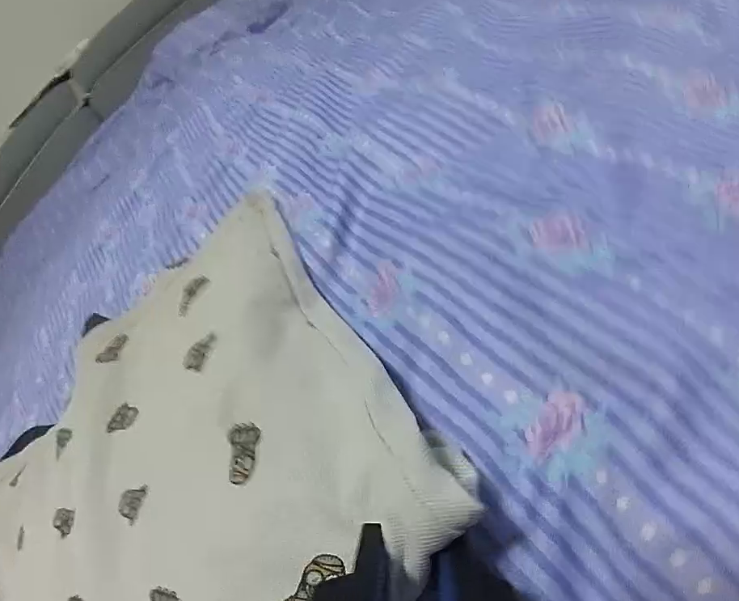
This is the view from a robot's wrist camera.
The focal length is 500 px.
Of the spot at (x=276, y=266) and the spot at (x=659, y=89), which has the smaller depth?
the spot at (x=659, y=89)
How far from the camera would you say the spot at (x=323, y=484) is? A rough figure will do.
0.14 meters
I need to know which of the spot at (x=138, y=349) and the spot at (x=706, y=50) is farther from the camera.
the spot at (x=138, y=349)
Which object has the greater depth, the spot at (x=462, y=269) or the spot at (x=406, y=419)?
the spot at (x=462, y=269)
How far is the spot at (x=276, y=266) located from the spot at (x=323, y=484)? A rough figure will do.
0.11 meters
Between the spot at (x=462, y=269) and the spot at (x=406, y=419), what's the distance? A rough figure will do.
0.06 meters
